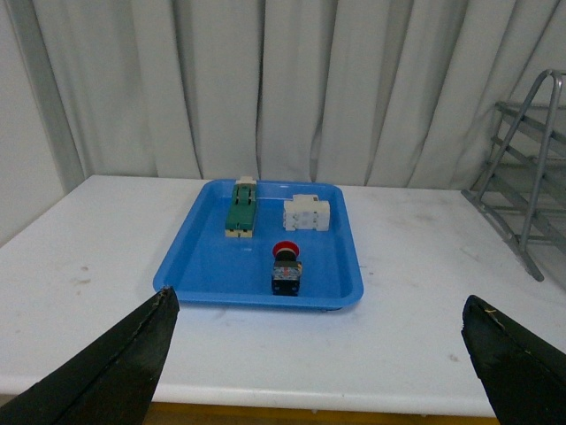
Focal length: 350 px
please estimate depth for the green-topped block
I need it in centimetres. Leave out the unit.
Answer: 60.9
please estimate depth for the blue tray
I need it in centimetres. Leave out the unit.
Answer: 53.1
please estimate depth for the white table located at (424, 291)
I need it in centimetres. Leave out the unit.
Answer: 48.7
please estimate depth for the white component
I need it in centimetres. Leave out the unit.
Answer: 58.5
please estimate depth for the button
I need it in centimetres. Leave out the unit.
Answer: 46.5
Is the breadth of the white component smaller than 5 centimeters? (yes/no)
Answer: No
